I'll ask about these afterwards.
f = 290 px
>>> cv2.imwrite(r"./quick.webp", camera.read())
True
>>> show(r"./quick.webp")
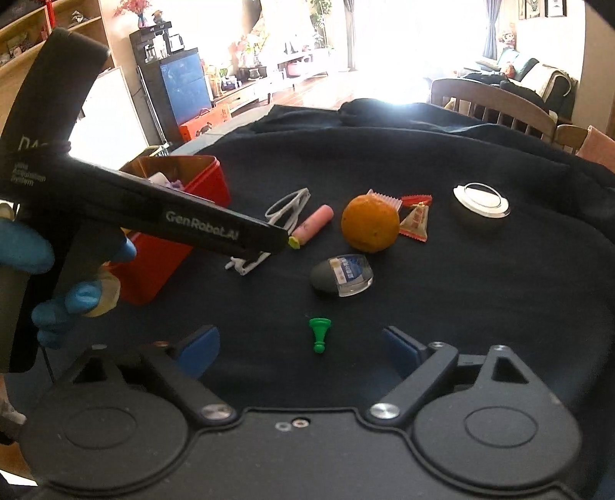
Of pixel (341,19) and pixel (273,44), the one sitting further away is pixel (341,19).
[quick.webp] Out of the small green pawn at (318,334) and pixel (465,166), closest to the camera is the small green pawn at (318,334).
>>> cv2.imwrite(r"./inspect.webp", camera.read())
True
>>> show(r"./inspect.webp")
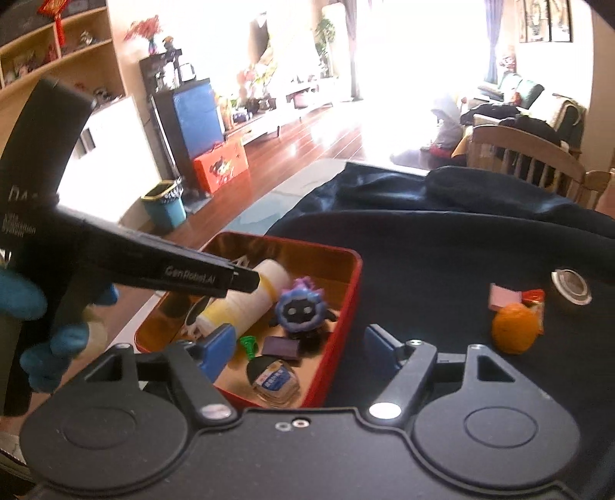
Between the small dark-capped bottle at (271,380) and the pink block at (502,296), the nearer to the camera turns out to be the small dark-capped bottle.
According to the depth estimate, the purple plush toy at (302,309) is 26.4 cm from the camera.
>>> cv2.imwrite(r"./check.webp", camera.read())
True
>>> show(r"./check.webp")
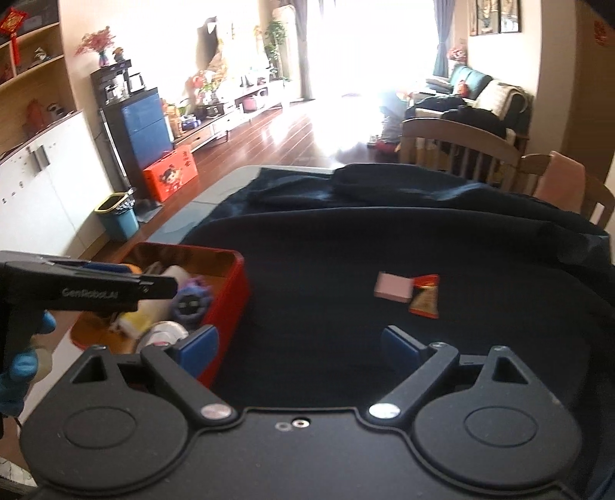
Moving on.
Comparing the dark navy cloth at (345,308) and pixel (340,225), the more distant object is pixel (340,225).
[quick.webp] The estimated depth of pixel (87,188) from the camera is 9.4 cm.
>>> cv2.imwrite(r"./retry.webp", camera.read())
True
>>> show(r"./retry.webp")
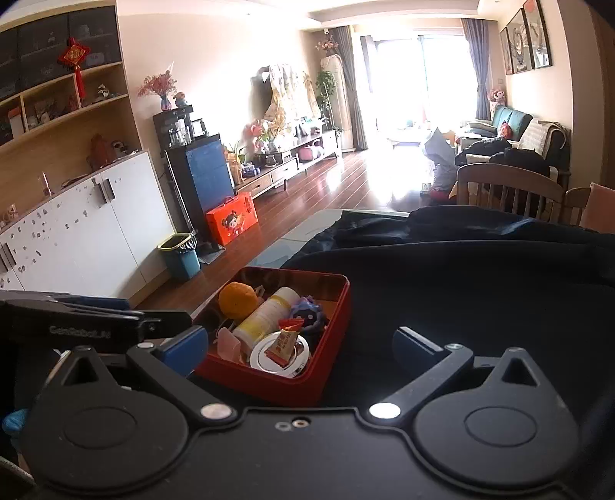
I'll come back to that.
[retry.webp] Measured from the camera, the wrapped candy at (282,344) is 30.7 cm away.
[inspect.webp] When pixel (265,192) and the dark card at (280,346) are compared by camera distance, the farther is pixel (265,192).
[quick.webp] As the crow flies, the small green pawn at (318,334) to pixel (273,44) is 370.5 cm.
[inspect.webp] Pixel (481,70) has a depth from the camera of 295.8 cm.
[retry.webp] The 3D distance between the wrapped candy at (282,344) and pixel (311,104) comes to 431.5 cm.
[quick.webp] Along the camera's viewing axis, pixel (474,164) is 29.7 cm out.
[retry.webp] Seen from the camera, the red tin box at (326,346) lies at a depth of 30.9 cm.
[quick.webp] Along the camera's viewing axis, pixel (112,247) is 13.7 cm out.
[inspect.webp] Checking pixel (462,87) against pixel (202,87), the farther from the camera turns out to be pixel (462,87).
